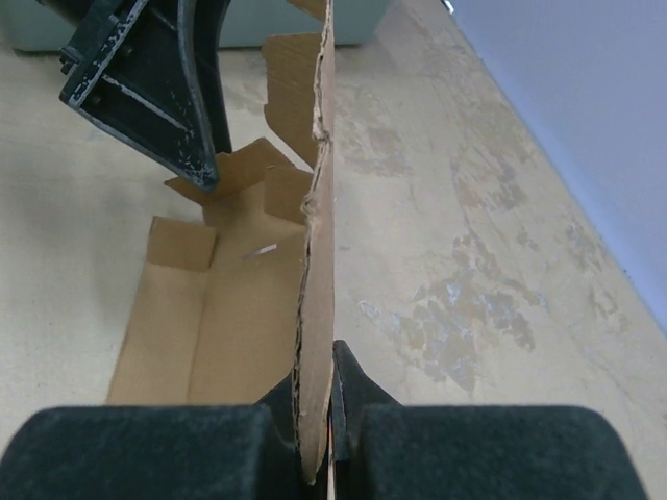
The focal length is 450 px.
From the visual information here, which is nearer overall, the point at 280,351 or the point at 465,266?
the point at 280,351

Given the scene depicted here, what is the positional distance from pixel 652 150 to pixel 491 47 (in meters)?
0.298

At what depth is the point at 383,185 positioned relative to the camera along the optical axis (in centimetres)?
46.4

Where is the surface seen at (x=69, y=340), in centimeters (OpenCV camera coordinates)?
(-17.2, 5.9, 29.1)

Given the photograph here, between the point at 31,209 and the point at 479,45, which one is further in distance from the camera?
the point at 479,45

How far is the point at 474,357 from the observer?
38.5 cm

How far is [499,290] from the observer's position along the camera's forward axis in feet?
1.435

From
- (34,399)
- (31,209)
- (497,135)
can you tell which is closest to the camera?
(34,399)

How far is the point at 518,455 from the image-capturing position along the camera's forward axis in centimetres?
3.2

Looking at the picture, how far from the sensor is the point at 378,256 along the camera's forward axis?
0.411 m

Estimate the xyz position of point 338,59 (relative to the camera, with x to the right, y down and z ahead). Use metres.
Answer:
(0.006, -0.234, 0.559)

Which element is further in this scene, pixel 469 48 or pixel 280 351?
pixel 469 48

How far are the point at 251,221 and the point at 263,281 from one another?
50 millimetres

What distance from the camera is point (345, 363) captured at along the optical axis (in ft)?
0.386

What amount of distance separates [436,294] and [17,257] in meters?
0.328

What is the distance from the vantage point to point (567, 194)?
1.845 ft

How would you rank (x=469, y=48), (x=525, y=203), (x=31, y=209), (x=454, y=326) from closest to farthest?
(x=31, y=209)
(x=454, y=326)
(x=525, y=203)
(x=469, y=48)

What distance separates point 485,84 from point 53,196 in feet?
1.831

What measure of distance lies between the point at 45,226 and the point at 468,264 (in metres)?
0.362

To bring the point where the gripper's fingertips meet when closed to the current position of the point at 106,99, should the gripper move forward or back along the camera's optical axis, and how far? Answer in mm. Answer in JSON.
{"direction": "forward", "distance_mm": 86}

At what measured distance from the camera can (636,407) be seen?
1.351ft

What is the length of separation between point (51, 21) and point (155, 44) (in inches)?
9.57

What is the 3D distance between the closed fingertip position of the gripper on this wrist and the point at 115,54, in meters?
0.179

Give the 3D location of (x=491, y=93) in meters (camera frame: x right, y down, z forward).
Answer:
(0.222, -0.220, 0.637)

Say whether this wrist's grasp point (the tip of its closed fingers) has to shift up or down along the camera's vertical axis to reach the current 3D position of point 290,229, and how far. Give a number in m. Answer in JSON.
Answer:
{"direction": "up", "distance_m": 0.042}

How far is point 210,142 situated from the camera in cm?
25.3

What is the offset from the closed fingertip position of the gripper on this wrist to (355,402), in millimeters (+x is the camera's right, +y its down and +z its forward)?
(6, 2, -59)
